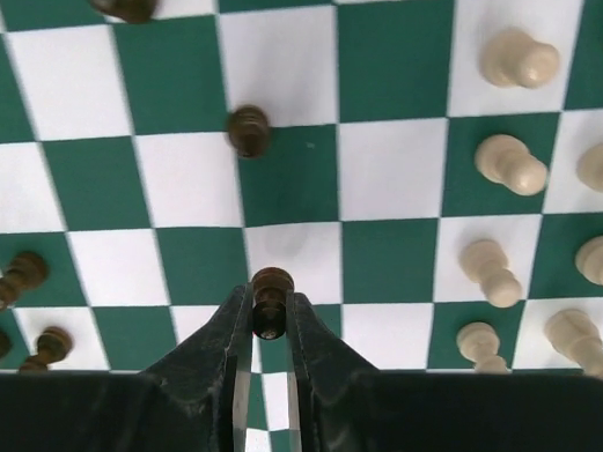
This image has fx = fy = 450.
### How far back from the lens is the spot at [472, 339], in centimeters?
18.6

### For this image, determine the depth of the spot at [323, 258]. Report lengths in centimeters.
18.0

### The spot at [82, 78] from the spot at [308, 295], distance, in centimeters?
11.7

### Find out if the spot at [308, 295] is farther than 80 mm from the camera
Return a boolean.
true

